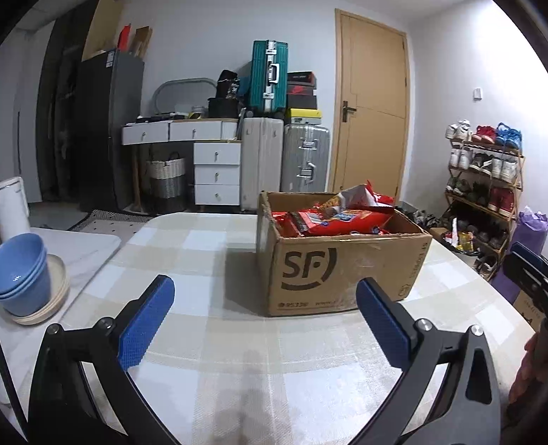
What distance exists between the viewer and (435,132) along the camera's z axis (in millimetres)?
2178

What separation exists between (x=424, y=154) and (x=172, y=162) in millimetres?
3219

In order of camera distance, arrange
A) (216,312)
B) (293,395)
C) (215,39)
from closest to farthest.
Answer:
(293,395)
(216,312)
(215,39)

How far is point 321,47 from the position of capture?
73.95 inches

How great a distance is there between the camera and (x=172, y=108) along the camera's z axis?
1.837 m

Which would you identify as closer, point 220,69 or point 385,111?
point 220,69

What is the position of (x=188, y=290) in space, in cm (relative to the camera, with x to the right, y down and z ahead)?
(-12.5, 10.2, 29.5)

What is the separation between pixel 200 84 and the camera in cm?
178.5

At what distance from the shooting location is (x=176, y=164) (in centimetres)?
187.4

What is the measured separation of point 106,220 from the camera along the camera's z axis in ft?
5.717

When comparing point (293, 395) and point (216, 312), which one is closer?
point (293, 395)

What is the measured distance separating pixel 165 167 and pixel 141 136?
395 mm

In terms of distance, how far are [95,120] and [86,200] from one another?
32.68 inches

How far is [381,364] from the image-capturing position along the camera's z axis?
181mm

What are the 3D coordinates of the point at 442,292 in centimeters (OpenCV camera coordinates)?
(30.4, 12.8, 28.8)

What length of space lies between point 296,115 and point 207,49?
122.6 centimetres

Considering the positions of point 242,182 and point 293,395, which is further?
point 242,182

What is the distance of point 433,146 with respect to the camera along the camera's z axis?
2.267 meters

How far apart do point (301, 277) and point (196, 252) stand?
0.815ft

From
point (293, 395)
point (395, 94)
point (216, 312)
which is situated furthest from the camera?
point (395, 94)

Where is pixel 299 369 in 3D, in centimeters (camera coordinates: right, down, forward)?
(2.7, 14.9, 18.3)

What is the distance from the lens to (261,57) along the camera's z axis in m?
1.596

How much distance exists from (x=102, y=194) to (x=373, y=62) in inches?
141.50
